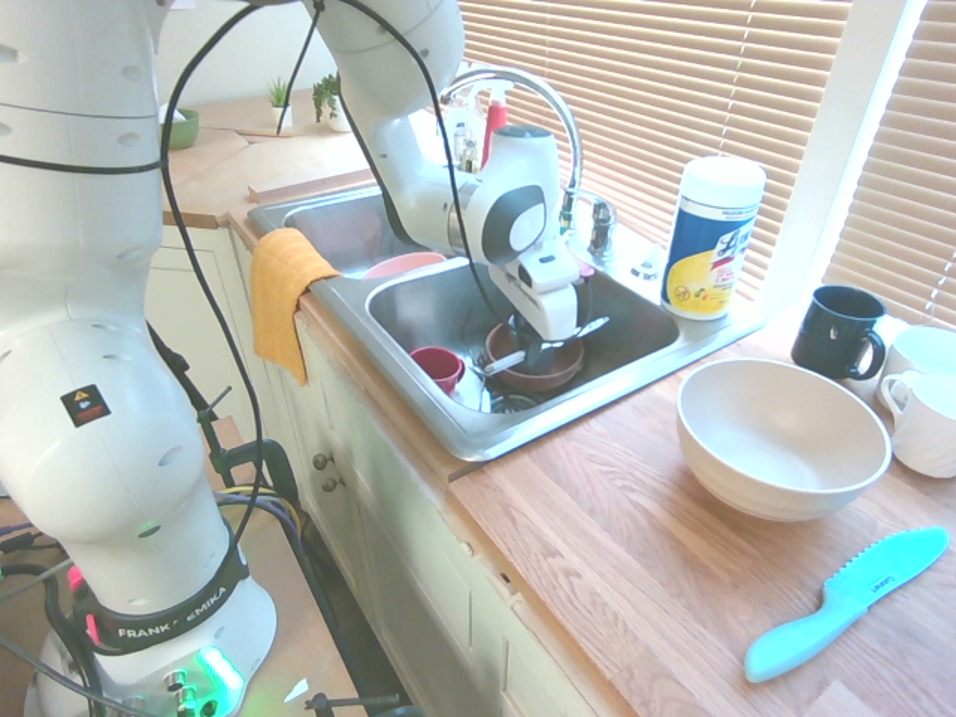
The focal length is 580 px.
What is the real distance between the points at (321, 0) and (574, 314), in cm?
45.1
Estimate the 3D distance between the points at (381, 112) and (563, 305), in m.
0.33
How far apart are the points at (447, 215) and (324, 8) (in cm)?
25.8
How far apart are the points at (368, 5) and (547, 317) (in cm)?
41.1
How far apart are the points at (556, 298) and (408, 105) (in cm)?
31.9
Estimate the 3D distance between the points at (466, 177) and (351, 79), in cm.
20.5
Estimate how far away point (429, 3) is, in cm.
42.6
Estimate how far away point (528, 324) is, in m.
0.83
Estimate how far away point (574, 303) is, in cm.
73.7
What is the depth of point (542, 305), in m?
0.72
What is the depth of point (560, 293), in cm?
73.1
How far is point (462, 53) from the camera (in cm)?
47.9
